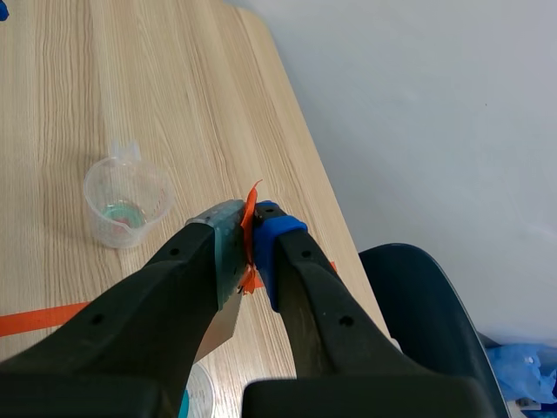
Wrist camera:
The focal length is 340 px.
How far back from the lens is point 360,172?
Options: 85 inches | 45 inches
45 inches
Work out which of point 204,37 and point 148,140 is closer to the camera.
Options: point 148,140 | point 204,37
point 148,140
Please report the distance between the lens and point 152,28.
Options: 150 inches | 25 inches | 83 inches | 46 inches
25 inches
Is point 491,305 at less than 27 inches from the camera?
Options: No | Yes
No
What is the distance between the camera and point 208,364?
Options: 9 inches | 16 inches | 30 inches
16 inches
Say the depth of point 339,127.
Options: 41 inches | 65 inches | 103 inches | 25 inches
41 inches
